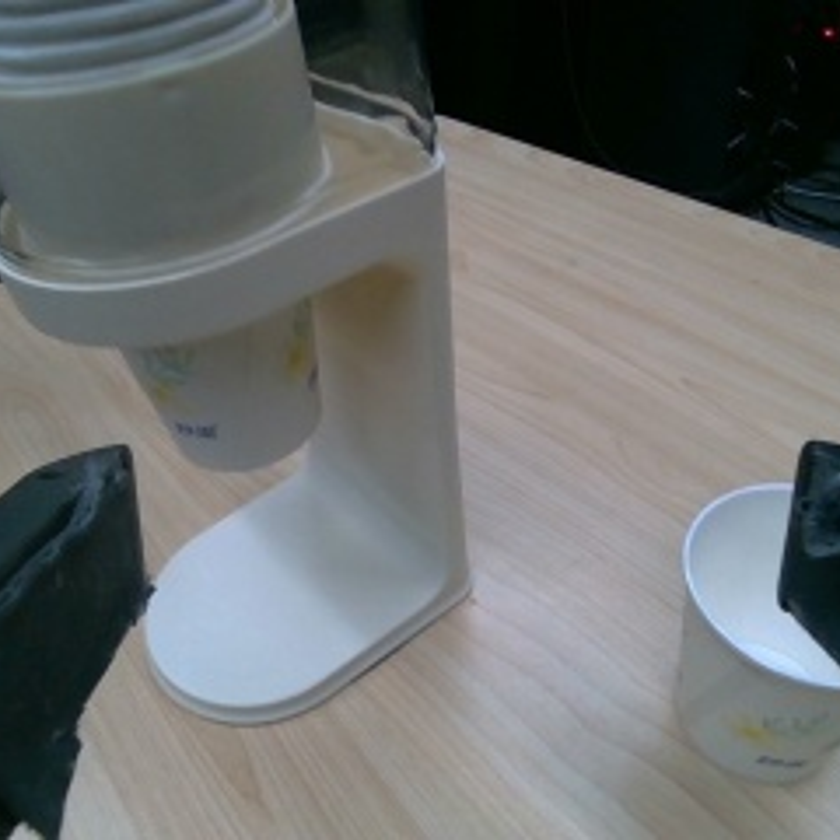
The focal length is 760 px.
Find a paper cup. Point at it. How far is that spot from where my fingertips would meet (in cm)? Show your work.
Where the fingertips would meet: pixel (453, 478), depth ≈ 11.2 cm
Paper cup: pixel (768, 701), depth ≈ 21.5 cm
Ahead = object depth − fingertip depth = 21.5 − 11.2 = 10.3 cm
Right of the fingertips ≈ 9.8 cm
Down from the fingertips ≈ 7.1 cm
Straight-line distance = √(ahead² + right² + down²) = √(10.3² + 9.8² + 7.1²) = 15.9 cm
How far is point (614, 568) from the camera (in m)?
0.325
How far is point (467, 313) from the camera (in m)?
0.477
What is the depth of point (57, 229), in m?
0.175
